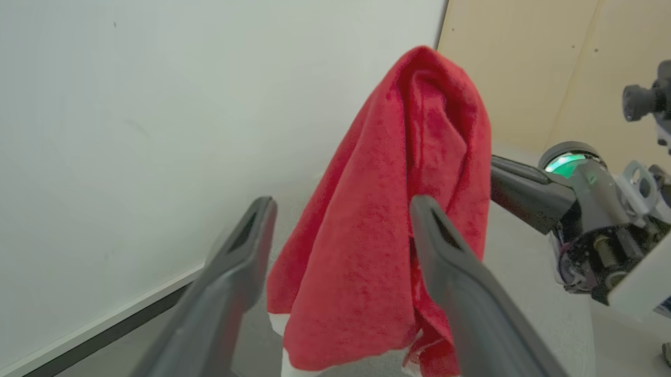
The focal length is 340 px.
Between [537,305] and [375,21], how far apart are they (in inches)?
38.02

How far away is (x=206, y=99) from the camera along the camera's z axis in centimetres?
67.9

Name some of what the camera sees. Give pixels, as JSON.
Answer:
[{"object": "red garment", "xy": [389, 192]}]

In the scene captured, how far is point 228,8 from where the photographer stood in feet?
2.13

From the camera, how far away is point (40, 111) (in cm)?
45.5

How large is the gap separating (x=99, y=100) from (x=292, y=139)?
0.50 meters

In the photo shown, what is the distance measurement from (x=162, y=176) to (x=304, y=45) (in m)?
0.48

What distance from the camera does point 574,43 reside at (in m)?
1.07

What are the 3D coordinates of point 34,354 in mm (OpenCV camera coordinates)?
(-509, 282, 548)

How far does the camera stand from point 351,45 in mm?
1037

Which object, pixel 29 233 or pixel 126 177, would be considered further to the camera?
pixel 126 177

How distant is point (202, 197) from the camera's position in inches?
29.76

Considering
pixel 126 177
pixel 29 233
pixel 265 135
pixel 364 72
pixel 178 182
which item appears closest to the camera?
pixel 29 233

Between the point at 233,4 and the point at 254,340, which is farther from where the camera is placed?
the point at 233,4

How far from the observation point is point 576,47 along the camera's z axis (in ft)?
3.50

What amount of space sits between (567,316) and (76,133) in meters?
0.75

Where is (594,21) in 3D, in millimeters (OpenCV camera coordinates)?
(818, -527, 1018)

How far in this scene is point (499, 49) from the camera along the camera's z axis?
1.19 m
